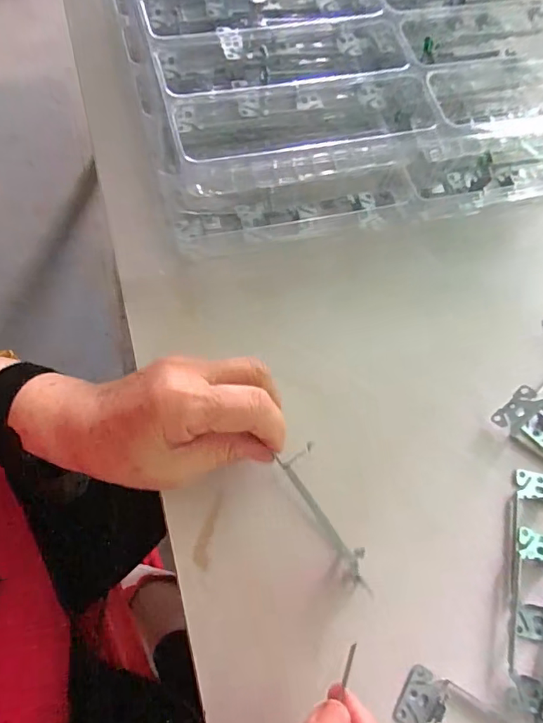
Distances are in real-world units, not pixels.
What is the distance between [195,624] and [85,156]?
1400 mm

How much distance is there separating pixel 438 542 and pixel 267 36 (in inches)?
14.35

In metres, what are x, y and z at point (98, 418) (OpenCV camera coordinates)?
(-0.101, 0.034, 0.260)

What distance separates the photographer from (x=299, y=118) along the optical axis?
13.91 inches

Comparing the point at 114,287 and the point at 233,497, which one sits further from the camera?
the point at 114,287

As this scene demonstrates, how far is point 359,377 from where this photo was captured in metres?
0.357

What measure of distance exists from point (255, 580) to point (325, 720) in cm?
8.3

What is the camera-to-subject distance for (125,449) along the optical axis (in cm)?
25.4

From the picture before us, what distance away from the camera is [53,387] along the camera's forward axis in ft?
0.931

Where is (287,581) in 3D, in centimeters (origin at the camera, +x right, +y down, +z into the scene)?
(0.8, 14.0, 28.9)

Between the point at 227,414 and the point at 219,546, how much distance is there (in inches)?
3.98

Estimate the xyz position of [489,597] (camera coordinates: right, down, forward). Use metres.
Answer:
(0.135, 0.152, 0.302)

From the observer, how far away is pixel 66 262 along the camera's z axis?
4.725 feet

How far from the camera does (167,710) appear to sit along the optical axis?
412 mm

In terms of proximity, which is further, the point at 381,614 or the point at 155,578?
the point at 155,578

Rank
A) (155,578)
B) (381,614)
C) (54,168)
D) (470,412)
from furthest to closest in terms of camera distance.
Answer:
(54,168), (155,578), (470,412), (381,614)

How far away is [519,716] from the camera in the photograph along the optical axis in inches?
10.84

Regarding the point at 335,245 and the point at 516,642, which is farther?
the point at 335,245

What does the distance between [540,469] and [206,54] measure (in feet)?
1.232

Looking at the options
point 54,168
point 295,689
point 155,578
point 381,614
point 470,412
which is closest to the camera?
point 295,689

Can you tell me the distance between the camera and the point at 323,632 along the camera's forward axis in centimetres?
27.8

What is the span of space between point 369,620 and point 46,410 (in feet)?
0.772

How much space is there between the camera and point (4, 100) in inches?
57.12
